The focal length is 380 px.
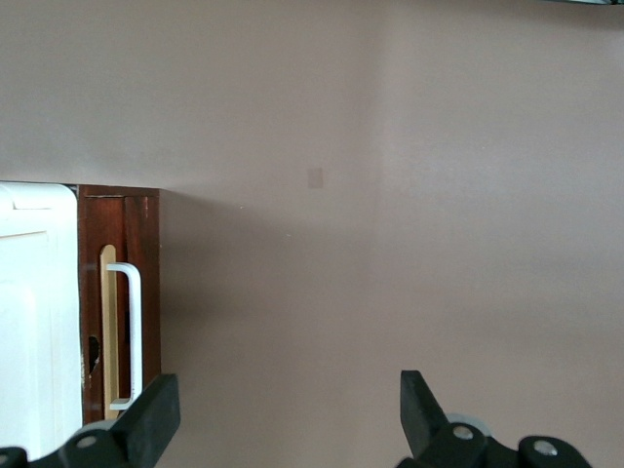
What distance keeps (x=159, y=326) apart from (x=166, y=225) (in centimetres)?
15.4

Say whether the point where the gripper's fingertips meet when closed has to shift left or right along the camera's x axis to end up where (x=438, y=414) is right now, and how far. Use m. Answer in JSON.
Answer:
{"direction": "right", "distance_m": 0.049}

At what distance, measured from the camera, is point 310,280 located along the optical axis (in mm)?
583

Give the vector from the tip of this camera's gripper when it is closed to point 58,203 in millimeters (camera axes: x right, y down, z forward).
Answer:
(-214, -84, 168)

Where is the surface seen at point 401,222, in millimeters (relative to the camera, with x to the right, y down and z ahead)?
(131, -26, 577)

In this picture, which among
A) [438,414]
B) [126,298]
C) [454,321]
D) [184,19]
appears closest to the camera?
[438,414]

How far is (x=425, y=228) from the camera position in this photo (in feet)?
1.901

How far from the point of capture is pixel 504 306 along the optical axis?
601 millimetres

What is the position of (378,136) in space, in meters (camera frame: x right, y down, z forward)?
(0.094, -0.153, 0.559)

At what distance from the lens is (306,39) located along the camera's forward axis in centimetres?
53.7

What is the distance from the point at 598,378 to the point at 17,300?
0.795m

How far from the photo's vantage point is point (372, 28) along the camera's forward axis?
21.21 inches

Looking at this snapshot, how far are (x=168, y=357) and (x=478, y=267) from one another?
0.506m

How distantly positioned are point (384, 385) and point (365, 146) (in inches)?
14.93

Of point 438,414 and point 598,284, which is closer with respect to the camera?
point 438,414

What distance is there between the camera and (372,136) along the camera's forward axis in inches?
21.98

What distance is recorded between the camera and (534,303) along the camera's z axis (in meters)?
0.602

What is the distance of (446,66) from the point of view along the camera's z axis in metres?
0.549

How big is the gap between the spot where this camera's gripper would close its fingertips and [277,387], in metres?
0.480

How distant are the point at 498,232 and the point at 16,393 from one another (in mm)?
607

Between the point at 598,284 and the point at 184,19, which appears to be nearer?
the point at 184,19

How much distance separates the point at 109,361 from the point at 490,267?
54.2cm

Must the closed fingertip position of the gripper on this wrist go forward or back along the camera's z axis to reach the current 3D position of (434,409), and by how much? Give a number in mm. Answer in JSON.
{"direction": "back", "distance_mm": 48}

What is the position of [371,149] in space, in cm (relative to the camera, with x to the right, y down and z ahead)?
(8.4, -13.3, 56.1)

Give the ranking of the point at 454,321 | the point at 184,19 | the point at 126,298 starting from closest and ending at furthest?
the point at 126,298 < the point at 184,19 < the point at 454,321

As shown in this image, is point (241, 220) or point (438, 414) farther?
point (241, 220)

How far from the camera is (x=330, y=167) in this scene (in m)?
0.562
